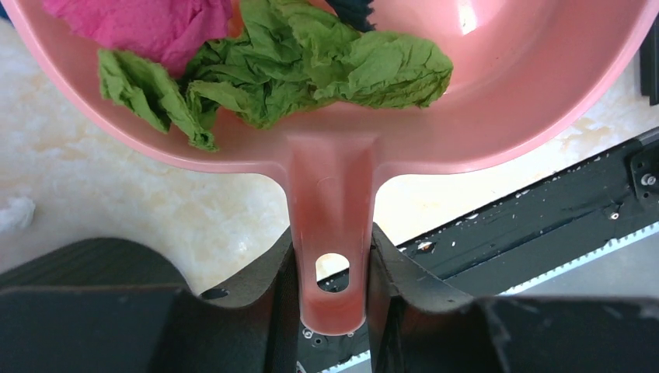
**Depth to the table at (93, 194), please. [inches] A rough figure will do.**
14 in.

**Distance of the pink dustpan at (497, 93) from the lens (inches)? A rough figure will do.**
Its depth is about 4 in.

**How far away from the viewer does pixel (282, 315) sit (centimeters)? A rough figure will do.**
8 cm.

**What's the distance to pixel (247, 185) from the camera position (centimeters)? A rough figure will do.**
Approximately 36 cm.

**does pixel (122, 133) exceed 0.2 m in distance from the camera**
nope

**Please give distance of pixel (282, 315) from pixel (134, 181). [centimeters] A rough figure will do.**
Roughly 34 cm.

